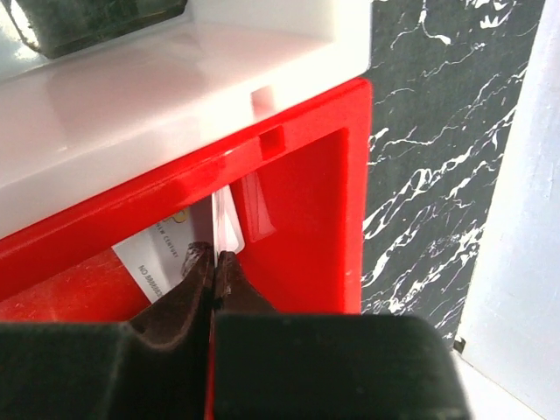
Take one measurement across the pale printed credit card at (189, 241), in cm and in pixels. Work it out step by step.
Real span ≈ 5.9 cm
Opposite edges: (131, 275), (236, 216)
Span in the image = √((236 − 131)² + (275 − 216)²) = 120 px
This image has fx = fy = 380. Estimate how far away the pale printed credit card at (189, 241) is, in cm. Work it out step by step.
Depth = focal length × real span ÷ span in the image = 380 × 5.9 ÷ 120 = 18.7 cm
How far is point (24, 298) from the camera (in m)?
0.155
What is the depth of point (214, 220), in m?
0.173
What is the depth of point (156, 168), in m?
0.078
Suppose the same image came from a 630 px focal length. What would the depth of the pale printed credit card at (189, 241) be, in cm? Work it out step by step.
Depth = focal length × real span ÷ span in the image = 630 × 5.9 ÷ 120 = 31.0 cm
